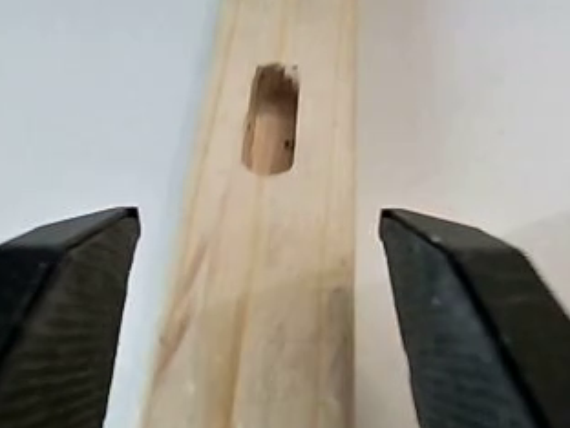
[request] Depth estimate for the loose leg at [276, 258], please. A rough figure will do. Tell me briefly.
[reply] The camera is 107 millimeters from the loose leg at [276, 258].
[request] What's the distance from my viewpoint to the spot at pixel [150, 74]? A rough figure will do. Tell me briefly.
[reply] Estimated at 156 millimeters.
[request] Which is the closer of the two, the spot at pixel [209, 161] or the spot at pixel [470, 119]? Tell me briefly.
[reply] The spot at pixel [209, 161] is closer.
